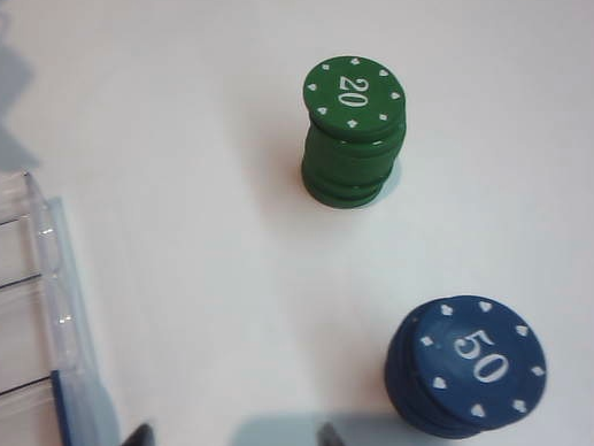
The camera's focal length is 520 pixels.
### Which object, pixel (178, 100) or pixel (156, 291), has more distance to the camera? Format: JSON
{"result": "pixel (178, 100)"}

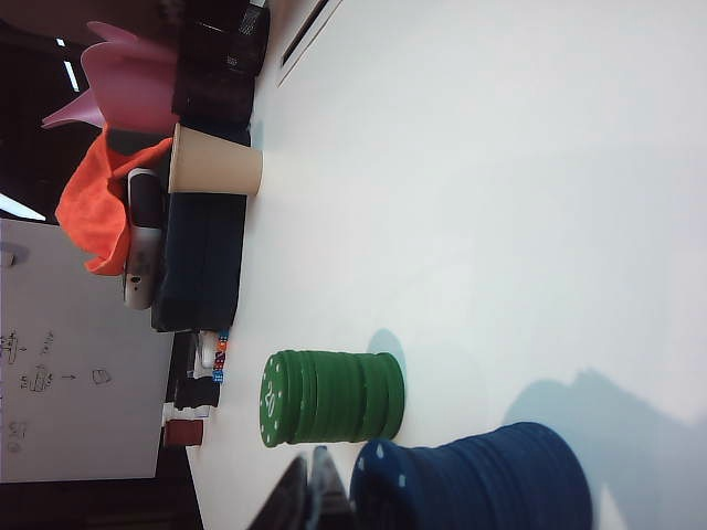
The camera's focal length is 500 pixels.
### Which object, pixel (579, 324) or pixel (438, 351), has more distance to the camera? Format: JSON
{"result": "pixel (438, 351)"}

